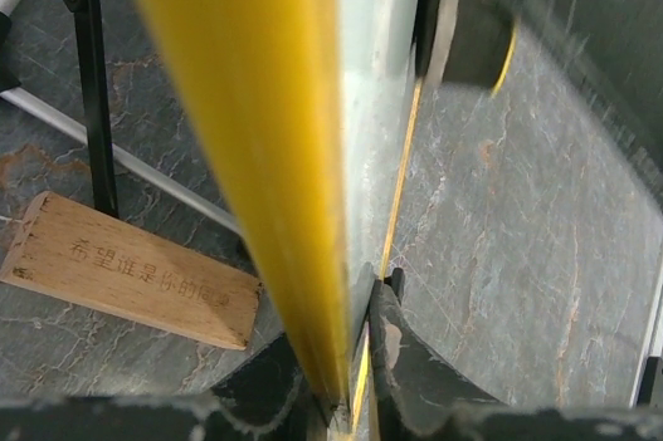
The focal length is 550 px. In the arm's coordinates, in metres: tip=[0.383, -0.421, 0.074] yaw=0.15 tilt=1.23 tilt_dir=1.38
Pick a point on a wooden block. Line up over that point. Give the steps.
Wooden block: pixel (83, 258)
Spot straight below the gripper: (248, 291)
Offset right in the picture ≈ -0.054 m
Offset up in the picture ≈ 0.007 m
Picture right, in the arm's axes = (cos(yaw), sin(yaw)) = (cos(0.15), sin(0.15)) = (0.989, 0.149)
Picture up, in the arm's axes = (-sin(yaw), cos(yaw)) = (-0.149, 0.989)
Move = offset right × picture right + offset up × picture up = -0.054 × (0.989, 0.149) + 0.007 × (-0.149, 0.989) = (-0.054, -0.001) m
New position = tip + move = (0.383, -0.421) + (-0.054, -0.001) = (0.329, -0.422) m
Distance to move = √((-0.054)² + (-0.001)²) = 0.054 m
Lined up before moving (within 0.02 m)? 0.054 ≥ 0.02, so no
